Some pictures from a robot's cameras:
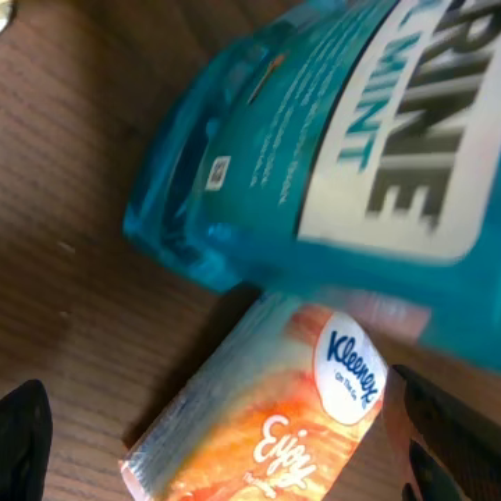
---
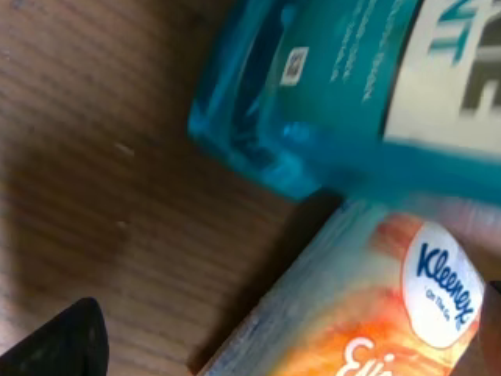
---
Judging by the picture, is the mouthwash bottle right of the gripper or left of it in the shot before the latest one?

right

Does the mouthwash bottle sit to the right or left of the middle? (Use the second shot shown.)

right

